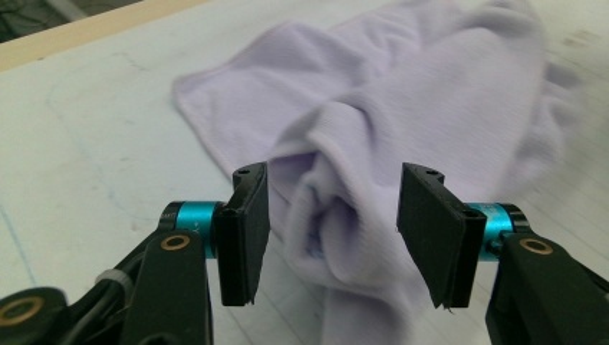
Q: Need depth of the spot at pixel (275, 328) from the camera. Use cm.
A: 16.2 cm
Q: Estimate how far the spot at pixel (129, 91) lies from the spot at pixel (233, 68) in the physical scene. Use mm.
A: 86 mm
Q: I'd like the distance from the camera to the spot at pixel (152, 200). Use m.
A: 0.199 m
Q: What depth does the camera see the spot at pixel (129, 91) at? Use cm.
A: 25.2 cm
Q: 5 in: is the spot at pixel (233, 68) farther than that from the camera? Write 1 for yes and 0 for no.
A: 1
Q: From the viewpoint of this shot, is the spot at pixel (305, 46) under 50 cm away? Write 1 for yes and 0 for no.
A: 1
